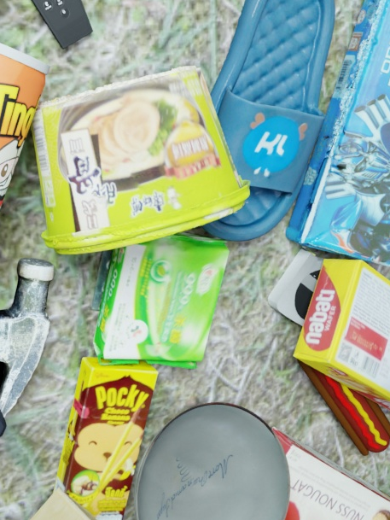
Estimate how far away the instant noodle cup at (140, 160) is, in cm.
52.7
